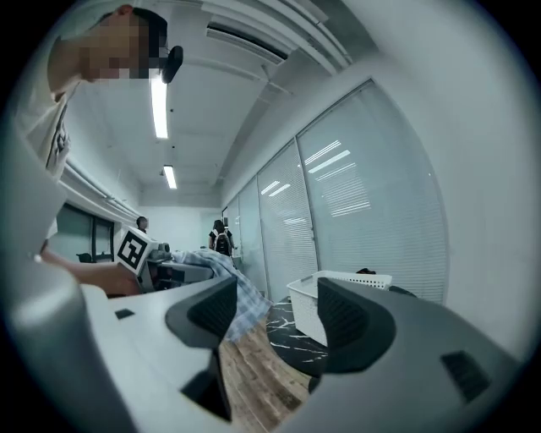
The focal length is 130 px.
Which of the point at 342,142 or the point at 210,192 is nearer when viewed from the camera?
the point at 342,142

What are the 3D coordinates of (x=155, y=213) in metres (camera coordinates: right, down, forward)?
(-3.719, -0.039, 3.241)

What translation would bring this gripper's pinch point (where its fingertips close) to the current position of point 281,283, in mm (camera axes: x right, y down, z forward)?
(129, 931, 1581)

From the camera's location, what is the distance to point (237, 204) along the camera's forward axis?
3094mm

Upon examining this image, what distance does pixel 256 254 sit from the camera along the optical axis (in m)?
2.267

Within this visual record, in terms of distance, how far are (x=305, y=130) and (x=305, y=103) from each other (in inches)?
15.68

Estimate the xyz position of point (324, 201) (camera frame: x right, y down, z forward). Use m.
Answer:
(0.498, -0.126, 1.176)

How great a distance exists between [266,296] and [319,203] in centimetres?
176.7

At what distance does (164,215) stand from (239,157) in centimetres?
303.6

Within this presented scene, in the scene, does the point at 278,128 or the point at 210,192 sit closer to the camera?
the point at 278,128

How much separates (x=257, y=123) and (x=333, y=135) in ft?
6.197

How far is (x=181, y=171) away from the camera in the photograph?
3.208 meters

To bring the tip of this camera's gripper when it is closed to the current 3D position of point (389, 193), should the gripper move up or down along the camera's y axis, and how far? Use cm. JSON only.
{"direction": "up", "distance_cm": 20.5}

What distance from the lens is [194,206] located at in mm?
3933

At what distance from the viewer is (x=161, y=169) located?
9.356 feet

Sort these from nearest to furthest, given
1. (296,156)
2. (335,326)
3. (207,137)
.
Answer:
(335,326) < (296,156) < (207,137)

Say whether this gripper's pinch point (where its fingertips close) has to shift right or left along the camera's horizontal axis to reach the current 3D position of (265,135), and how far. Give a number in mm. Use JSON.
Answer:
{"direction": "left", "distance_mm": 125}

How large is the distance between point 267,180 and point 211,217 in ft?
9.980

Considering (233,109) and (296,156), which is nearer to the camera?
(296,156)

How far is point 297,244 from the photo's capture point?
4.711ft

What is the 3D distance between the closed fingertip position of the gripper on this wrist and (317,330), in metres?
0.454

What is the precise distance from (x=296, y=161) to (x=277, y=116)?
0.987 metres

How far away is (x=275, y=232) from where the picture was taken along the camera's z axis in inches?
70.43

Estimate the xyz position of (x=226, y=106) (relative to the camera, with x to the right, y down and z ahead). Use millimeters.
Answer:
(-774, -1848, 1714)

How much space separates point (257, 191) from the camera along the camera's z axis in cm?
224.8

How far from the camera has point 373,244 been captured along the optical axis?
0.804m

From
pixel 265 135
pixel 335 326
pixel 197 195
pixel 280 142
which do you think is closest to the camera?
pixel 335 326
